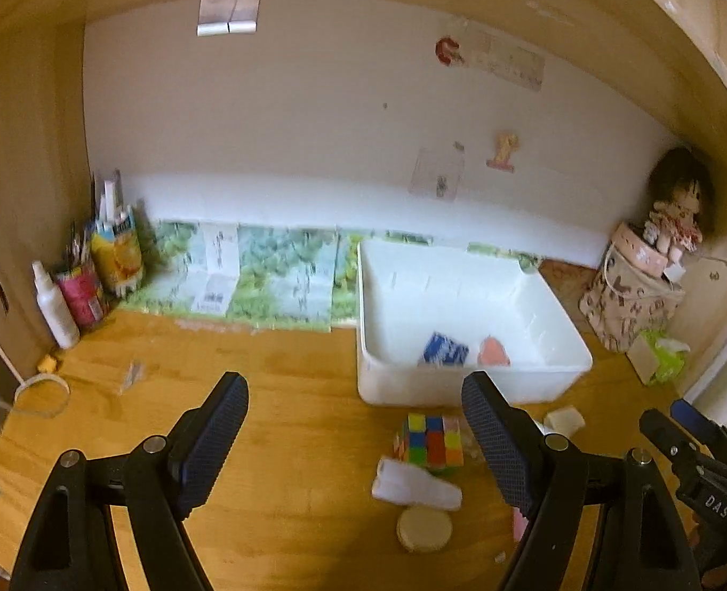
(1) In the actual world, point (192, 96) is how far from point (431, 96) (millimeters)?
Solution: 317 mm
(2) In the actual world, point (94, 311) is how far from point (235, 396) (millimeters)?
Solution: 437 mm
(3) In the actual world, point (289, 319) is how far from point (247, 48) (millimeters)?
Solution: 377 mm
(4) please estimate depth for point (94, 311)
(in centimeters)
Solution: 36 cm
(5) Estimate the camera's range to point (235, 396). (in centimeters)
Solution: 10 cm
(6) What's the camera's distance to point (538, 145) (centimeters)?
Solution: 40 cm
